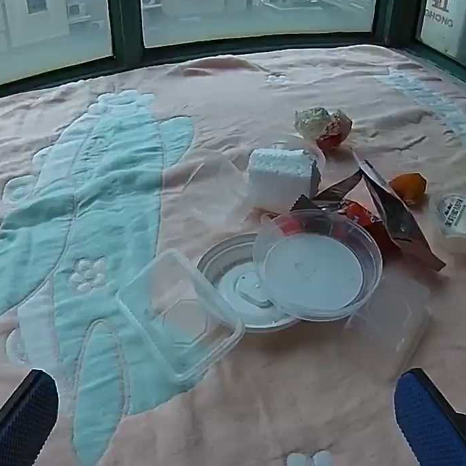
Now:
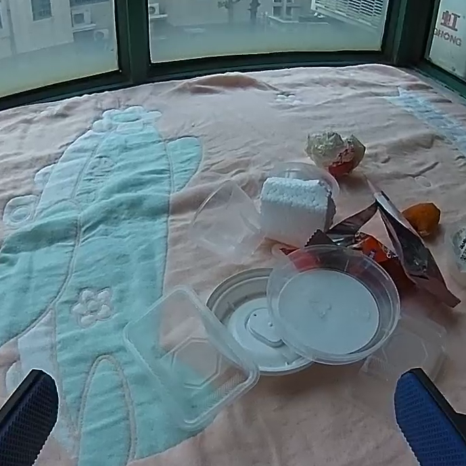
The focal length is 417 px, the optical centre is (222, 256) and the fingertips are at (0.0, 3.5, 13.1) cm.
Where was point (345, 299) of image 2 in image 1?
[329, 262]
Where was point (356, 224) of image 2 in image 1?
[341, 191]
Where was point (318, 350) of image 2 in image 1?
[304, 307]
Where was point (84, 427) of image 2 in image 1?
[79, 387]
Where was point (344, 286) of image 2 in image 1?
[329, 249]
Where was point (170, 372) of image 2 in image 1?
[161, 332]
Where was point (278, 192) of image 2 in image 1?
[264, 162]
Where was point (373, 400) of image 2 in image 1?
[358, 358]
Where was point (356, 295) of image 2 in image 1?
[341, 258]
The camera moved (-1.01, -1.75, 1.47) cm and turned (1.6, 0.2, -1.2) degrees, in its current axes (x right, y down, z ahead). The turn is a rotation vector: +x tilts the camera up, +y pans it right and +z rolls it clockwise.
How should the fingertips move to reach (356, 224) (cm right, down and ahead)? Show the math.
Same point in image 1: (341, 191)
Lens distortion: small
Corrected for the turn = (341, 191) rotated by (-1.6, -0.2, 1.2) degrees = (340, 205)
Shift in y = 205 − 224 = -19 px
Pixels from centre = 205 − 256 = -51 px
Depth = (focal length × move down − pixels from centre × move ahead) / shift = (417 × (-1.75) − (-51) × 1.47) / (-19) = (-729.75 − (-74.97)) / (-19) = -654.78 / (-19) = 34.5 cm
Right of the camera ≈ 11.5 cm
Down from the camera ≈ -2.8 cm
From the fingertips = (right, down, depth) − fingertips = (11.5, -2.8, 34.5) − (0.0, 3.5, 13.1) = (11.5, -6.3, 21.4) cm
Between the fingers? no
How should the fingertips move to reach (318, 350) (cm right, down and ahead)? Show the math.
Same point in image 1: (304, 307)
Lens distortion: too large to triangulate
Depth ≈ 26.7 cm
Right of the camera ≈ 6.4 cm
Down from the camera ≈ 6.2 cm
From the fingertips = (right, down, depth) − fingertips = (6.4, 6.2, 26.7) − (0.0, 3.5, 13.1) = (6.4, 2.7, 13.6) cm
Between the fingers? no
